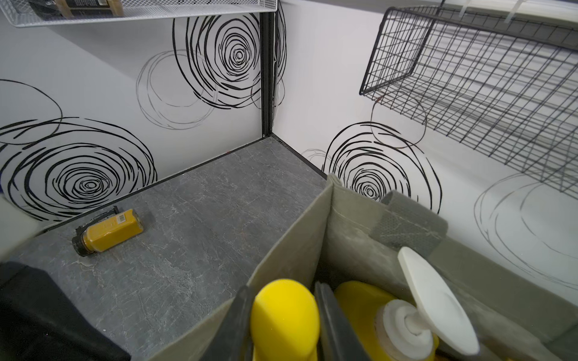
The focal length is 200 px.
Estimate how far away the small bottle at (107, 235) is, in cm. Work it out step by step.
True size ≈ 5.3 cm
Edges: (101, 221), (112, 246)
Size in pixels = √((112 − 101)² + (246 − 221)²) = 27 px
Distance from the camera = focal length × true size ÷ size in pixels = 200 × 5.3 ÷ 27 = 39.3 cm
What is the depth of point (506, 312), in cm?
13.0
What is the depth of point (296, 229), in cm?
14.6
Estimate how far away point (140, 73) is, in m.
0.460
